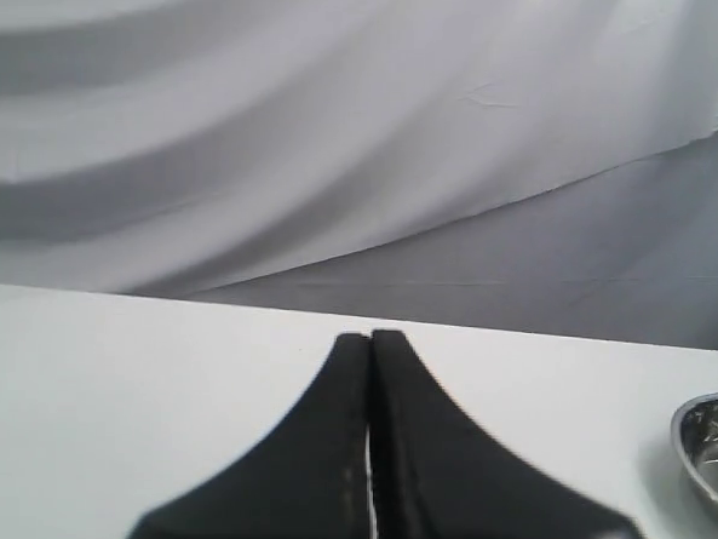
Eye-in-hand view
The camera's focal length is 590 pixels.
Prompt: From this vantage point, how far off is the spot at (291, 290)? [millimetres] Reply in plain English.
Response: 1207 millimeters from the camera.

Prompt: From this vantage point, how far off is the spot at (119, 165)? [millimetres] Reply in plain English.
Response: 1089 millimeters from the camera.

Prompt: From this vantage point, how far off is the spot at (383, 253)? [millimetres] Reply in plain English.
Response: 1169 millimeters from the camera.

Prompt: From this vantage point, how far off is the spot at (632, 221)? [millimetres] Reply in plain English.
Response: 1125 millimeters from the camera.

